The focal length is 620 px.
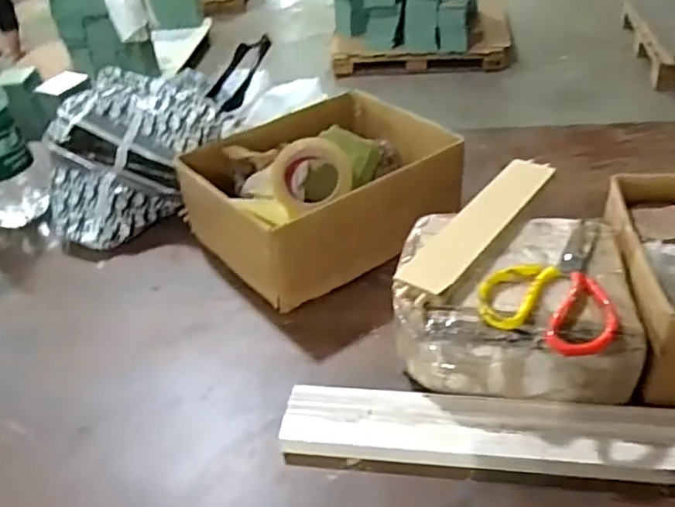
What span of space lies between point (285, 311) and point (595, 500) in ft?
1.251

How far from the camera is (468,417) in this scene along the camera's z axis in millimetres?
590

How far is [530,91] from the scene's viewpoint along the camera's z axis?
2.654 meters

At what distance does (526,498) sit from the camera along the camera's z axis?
541 mm

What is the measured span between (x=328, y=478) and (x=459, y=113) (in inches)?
88.68

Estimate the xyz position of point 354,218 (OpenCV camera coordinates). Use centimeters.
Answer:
(2.1, -4.3, 74.2)

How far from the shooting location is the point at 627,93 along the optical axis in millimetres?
2641

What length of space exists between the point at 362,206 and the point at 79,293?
0.385 meters

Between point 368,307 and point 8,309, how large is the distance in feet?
1.504

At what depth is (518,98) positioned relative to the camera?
263.0 centimetres

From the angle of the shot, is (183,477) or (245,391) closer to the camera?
(183,477)

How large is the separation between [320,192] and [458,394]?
36.9 centimetres

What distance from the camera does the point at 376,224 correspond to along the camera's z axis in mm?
763

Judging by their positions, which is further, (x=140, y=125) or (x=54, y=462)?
(x=140, y=125)

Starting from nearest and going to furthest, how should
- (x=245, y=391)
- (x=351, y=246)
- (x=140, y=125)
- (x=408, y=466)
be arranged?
(x=408, y=466) → (x=245, y=391) → (x=351, y=246) → (x=140, y=125)

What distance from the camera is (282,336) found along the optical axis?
72.3 cm

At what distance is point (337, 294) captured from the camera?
0.764 metres

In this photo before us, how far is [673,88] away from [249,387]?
254.0cm

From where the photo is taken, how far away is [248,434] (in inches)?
24.59

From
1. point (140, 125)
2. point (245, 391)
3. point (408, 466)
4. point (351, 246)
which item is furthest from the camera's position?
point (140, 125)

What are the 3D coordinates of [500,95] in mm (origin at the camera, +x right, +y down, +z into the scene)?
(703, -680, 2654)

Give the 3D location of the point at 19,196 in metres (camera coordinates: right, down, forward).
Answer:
(-0.469, -0.084, 0.908)
